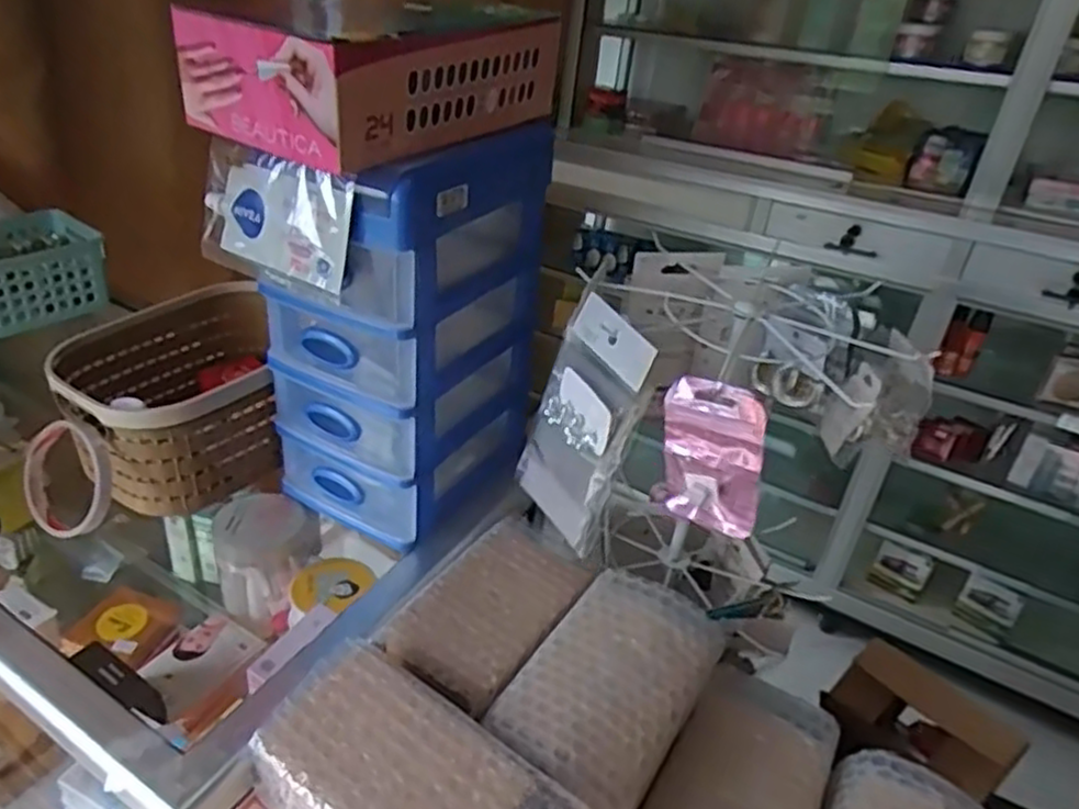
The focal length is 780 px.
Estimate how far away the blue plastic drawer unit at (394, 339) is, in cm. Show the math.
Edge pixels: (440, 150), (402, 552)
Physical size ≈ 29.8 cm
Apparent size = √((440 − 402)² + (552 − 150)²) = 404 px
Depth = focal length × physical size / apparent size = 780 × 29.8 / 404 = 57.5 cm
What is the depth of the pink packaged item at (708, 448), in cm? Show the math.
Edge pixels: (716, 381), (716, 532)
Physical size ≈ 8.9 cm
Apparent size = 532 − 381 = 151 px
Depth = focal length × physical size / apparent size = 780 × 8.9 / 151 = 46.0 cm
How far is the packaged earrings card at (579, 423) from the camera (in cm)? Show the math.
Edge pixels: (624, 317), (545, 518)
Physical size ≈ 14.1 cm
Apparent size = √((624 − 545)² + (518 − 317)²) = 216 px
Depth = focal length × physical size / apparent size = 780 × 14.1 / 216 = 50.9 cm
